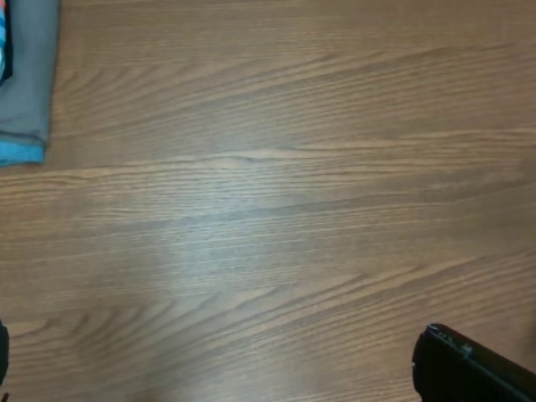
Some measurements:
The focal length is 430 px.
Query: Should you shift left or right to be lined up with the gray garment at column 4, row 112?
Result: left
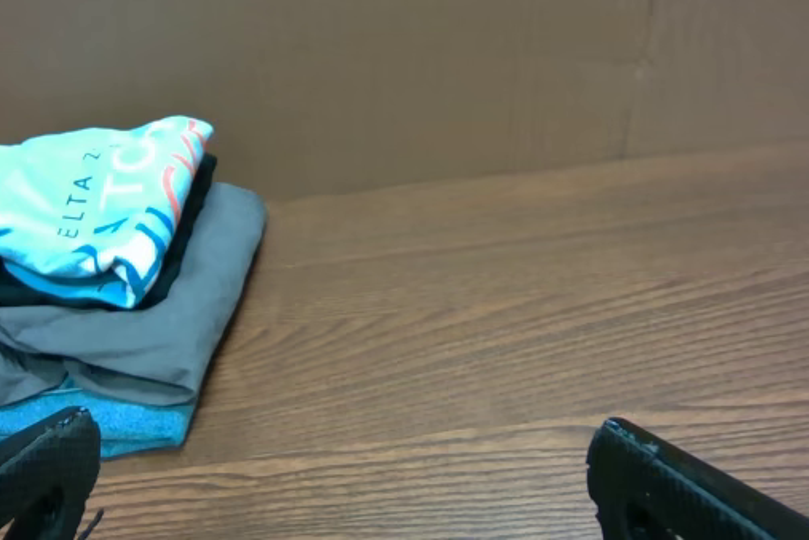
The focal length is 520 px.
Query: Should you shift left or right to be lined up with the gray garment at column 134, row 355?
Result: left
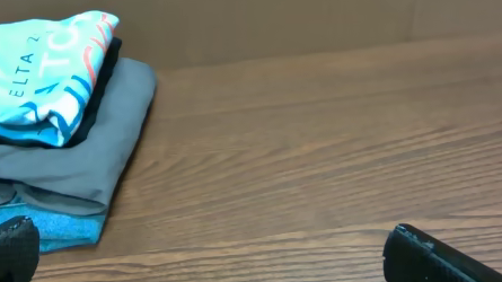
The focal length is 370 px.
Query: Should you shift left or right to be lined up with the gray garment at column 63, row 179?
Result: left
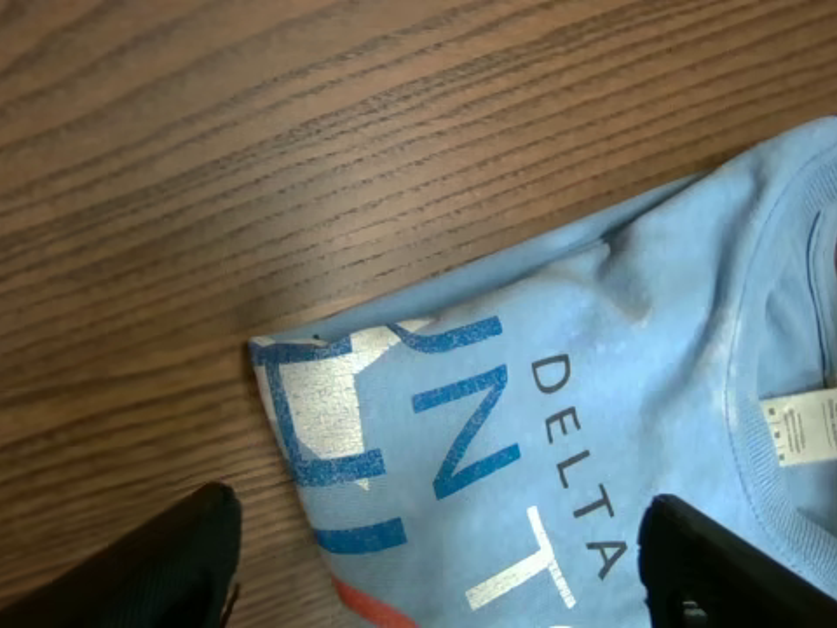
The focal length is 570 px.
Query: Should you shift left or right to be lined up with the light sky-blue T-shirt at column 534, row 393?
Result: right
